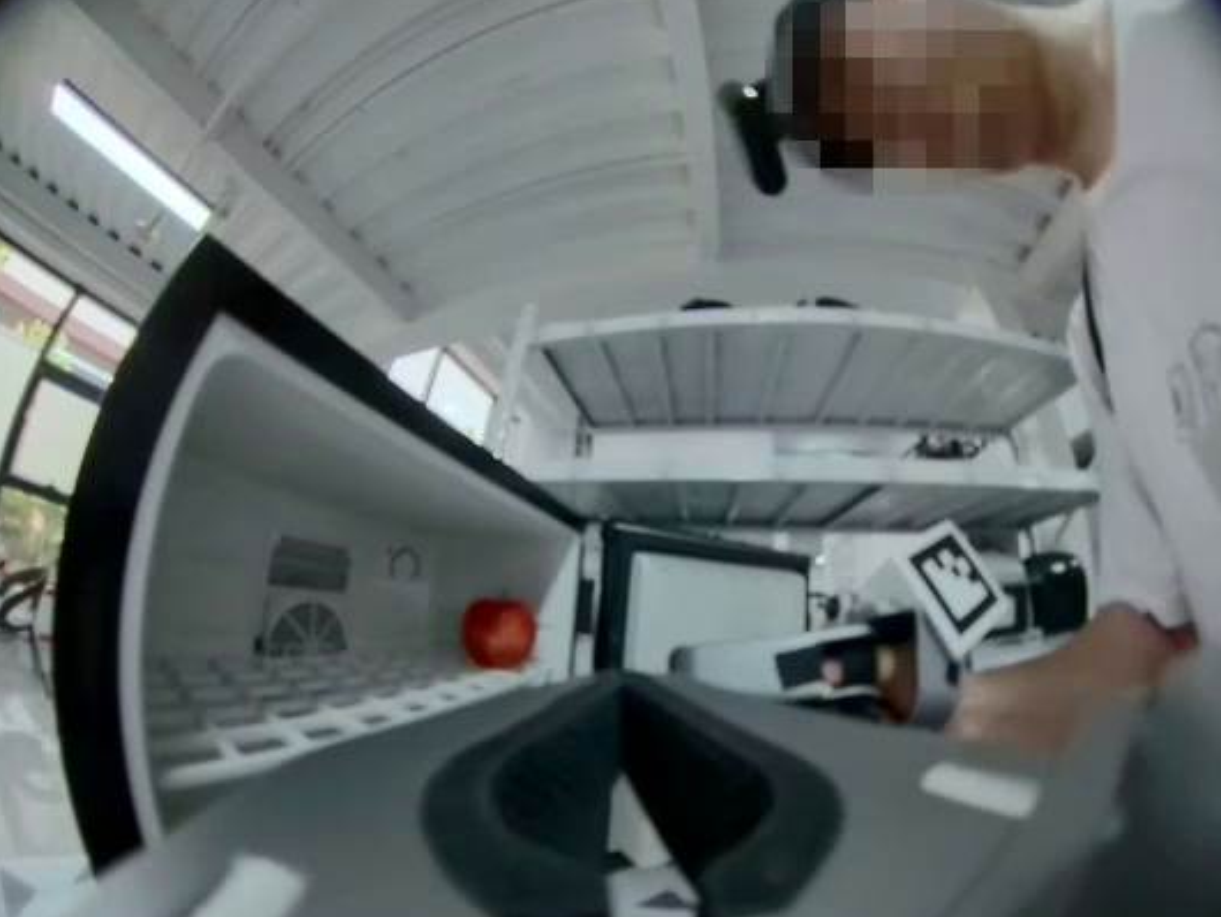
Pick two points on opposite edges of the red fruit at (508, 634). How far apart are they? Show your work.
Actual span ≈ 7.1 cm
Opposite edges: (461, 634), (535, 634)
Span in pixels = 535 − 461 = 74 px
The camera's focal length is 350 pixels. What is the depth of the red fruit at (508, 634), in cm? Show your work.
Depth = focal length × actual span ÷ span in pixels = 350 × 7.1 ÷ 74 = 33.6 cm
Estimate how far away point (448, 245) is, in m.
1.52
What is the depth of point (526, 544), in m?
0.40
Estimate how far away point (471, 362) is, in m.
4.09
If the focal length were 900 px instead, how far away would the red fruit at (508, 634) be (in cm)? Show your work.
Depth = focal length × actual span ÷ span in pixels = 900 × 7.1 ÷ 74 = 86.4 cm
